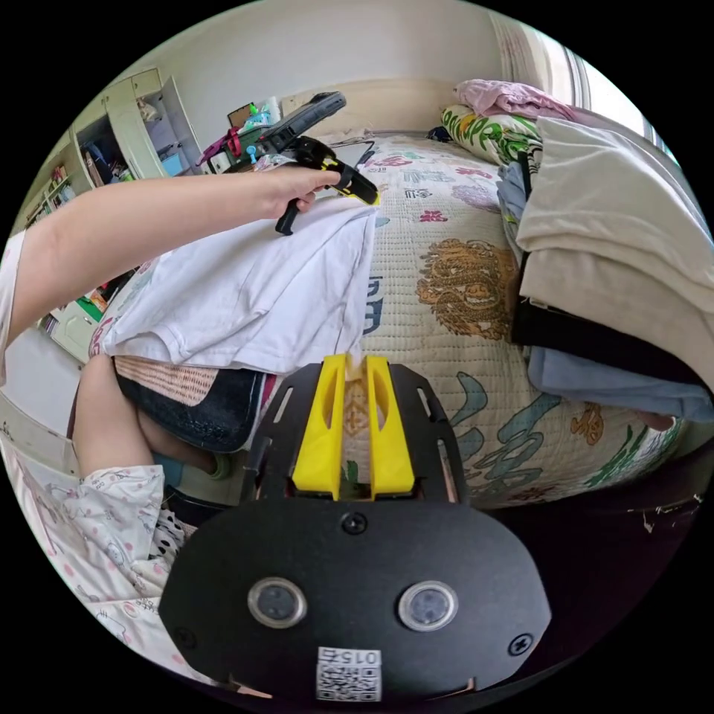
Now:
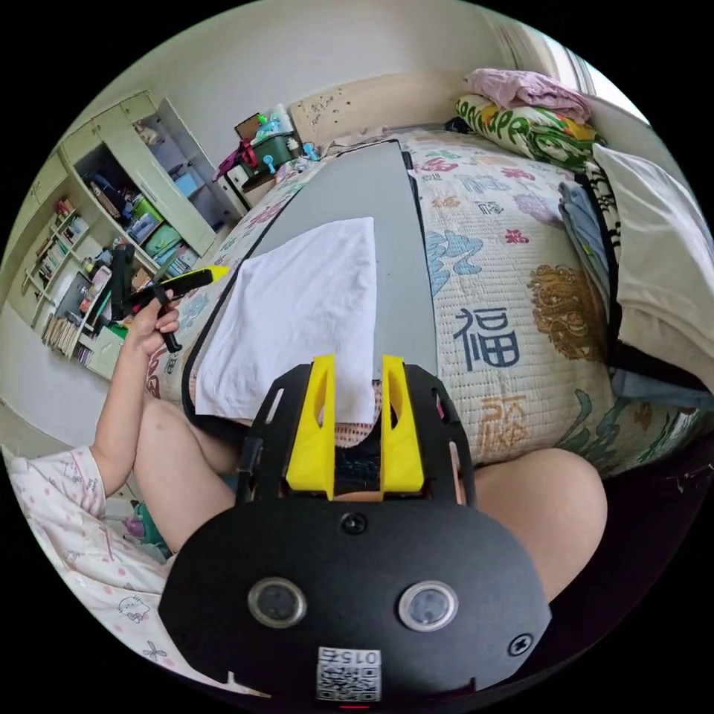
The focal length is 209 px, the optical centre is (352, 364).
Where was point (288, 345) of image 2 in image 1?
[175, 311]
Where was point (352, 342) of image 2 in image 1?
[215, 307]
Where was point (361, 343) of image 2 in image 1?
[221, 308]
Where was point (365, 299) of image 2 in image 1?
[241, 269]
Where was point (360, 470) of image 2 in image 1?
[198, 432]
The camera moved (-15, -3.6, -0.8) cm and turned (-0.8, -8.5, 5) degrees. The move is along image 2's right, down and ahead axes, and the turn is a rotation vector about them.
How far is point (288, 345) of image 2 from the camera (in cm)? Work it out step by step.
In image 1: (175, 311)
Lens distortion: too large to triangulate
Depth by eye ~ 29.9 cm
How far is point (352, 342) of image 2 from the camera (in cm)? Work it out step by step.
In image 1: (215, 307)
Lens distortion: too large to triangulate
Depth by eye ~ 26.9 cm
